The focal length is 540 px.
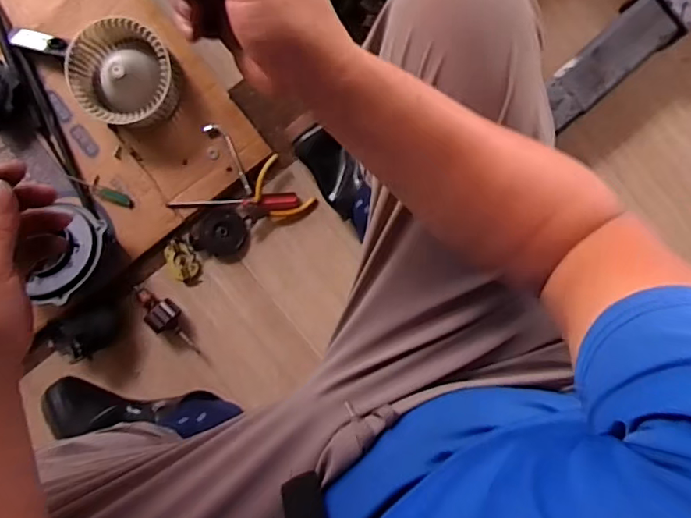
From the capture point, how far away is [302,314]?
86.9cm

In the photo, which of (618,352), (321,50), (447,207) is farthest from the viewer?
(447,207)

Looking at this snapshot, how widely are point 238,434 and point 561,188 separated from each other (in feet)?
1.072

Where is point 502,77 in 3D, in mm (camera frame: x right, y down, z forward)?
(117, -135, 403)

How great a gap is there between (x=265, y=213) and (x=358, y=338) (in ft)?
1.305

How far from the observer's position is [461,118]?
334 millimetres

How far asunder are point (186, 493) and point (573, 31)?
2.872 ft

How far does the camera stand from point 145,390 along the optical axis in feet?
2.702

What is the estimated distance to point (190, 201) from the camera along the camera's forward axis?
2.711 ft

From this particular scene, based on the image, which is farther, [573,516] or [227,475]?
[227,475]

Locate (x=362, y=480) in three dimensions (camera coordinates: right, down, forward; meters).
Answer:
(0.013, 0.176, 0.430)

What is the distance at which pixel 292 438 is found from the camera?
467 millimetres

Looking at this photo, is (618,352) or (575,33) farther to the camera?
(575,33)

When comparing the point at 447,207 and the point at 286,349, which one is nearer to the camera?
the point at 447,207

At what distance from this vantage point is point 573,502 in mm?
219

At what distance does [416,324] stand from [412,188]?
0.517 ft

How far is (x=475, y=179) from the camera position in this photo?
34.4 cm

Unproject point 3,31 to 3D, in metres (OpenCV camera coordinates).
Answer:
(-0.516, -0.343, 0.817)

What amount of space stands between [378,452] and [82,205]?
0.584 m

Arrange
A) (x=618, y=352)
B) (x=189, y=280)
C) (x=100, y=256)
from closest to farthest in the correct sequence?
1. (x=618, y=352)
2. (x=100, y=256)
3. (x=189, y=280)

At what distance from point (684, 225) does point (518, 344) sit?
603 millimetres

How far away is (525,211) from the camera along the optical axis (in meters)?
0.346

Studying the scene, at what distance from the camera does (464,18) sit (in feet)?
1.285
